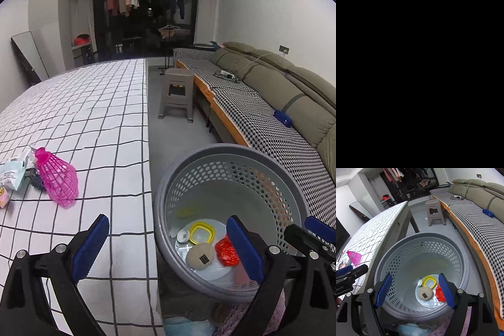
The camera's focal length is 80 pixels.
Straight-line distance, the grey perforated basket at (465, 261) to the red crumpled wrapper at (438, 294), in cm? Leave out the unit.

24.6

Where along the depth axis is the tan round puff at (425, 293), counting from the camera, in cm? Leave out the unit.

33.7

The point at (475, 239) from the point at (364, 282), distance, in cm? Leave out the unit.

76.3

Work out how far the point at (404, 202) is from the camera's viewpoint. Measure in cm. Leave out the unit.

77.3

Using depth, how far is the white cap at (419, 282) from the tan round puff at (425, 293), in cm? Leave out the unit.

8.8

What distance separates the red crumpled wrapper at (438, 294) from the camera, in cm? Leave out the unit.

32.4

